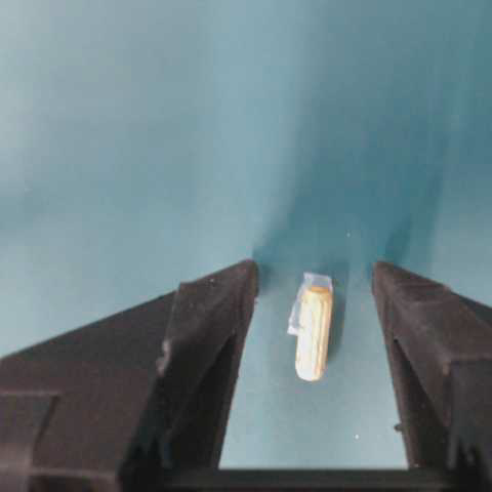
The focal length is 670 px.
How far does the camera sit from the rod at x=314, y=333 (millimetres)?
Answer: 181
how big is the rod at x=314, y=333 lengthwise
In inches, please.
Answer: 1.2
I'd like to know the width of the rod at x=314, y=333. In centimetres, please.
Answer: 1.3
